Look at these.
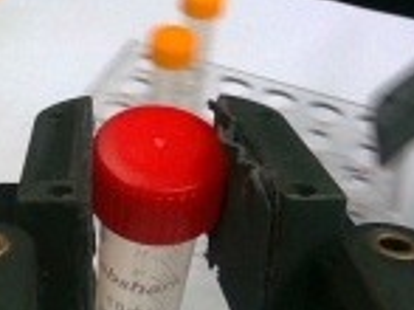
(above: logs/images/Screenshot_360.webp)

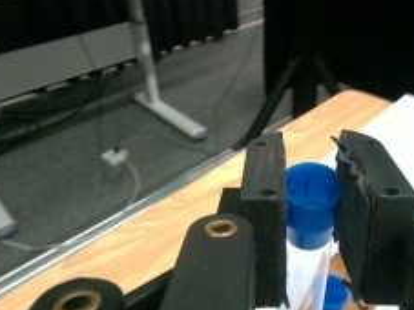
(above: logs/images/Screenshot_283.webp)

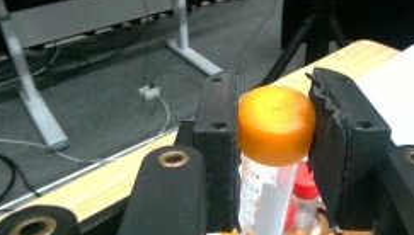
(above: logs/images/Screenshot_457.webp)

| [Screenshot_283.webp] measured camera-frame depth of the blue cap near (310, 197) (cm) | 9 |
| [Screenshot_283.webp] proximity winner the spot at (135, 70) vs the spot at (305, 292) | spot at (305, 292) |
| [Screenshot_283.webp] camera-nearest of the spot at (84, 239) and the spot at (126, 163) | spot at (84, 239) |
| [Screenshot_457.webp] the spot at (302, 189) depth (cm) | 21 |
